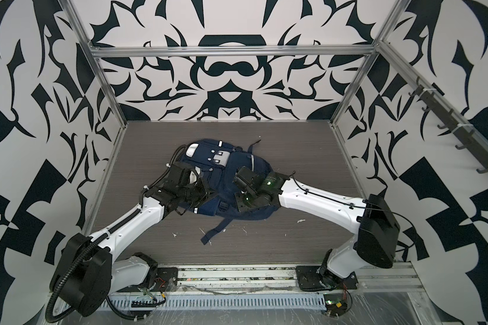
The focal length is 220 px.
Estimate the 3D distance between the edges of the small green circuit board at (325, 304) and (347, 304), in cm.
6.5
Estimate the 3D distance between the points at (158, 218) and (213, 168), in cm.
37.3
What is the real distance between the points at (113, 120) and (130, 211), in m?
0.857
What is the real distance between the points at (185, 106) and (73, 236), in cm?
87.5
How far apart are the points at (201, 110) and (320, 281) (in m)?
0.924
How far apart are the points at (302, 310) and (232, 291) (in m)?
0.225
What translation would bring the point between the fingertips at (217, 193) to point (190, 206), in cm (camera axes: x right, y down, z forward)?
-9.1, 3.5, -5.4
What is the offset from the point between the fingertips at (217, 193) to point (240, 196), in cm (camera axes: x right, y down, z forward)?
7.7, -0.7, -8.5
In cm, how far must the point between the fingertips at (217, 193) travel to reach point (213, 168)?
12.5
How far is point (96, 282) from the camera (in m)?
0.409
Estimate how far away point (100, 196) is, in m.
1.011
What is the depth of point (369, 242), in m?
0.433
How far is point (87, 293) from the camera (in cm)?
40.0
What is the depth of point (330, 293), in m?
0.756
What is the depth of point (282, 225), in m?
0.872
